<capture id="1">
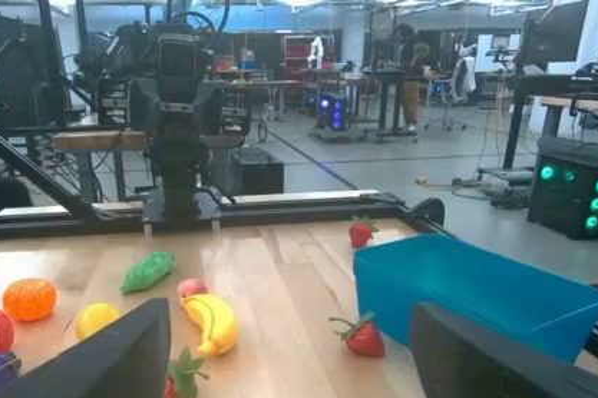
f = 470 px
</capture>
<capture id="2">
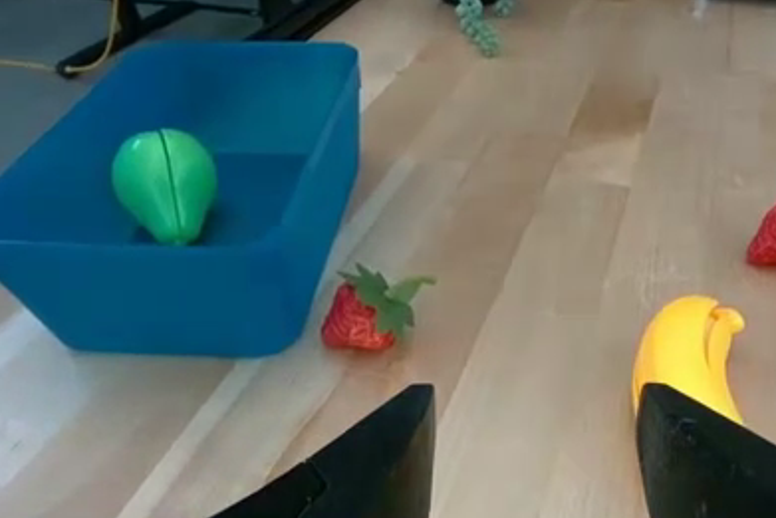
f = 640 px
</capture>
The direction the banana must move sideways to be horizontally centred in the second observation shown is left.
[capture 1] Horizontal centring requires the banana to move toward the right.
